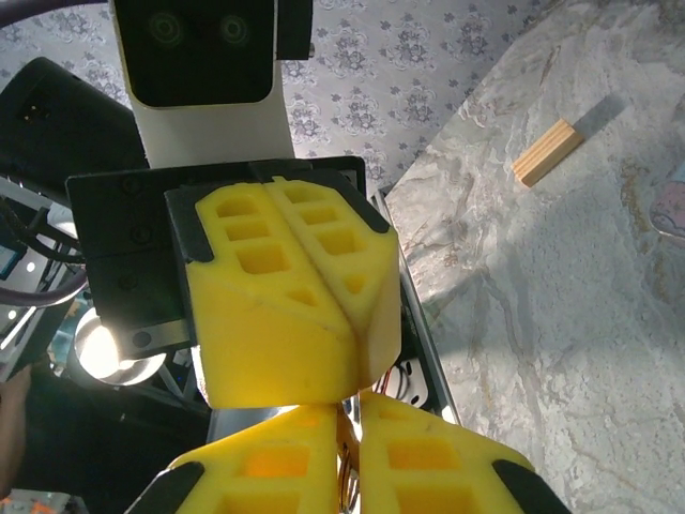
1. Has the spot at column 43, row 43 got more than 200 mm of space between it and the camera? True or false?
True.
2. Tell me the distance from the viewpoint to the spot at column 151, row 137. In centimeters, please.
Roughly 13.1 cm from the viewpoint.
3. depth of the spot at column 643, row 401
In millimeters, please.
230 mm.
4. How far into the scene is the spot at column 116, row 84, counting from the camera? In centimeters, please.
The depth is 58.1 cm.
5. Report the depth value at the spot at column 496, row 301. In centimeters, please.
Close to 35.9 cm.
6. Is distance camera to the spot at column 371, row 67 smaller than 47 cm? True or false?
False.
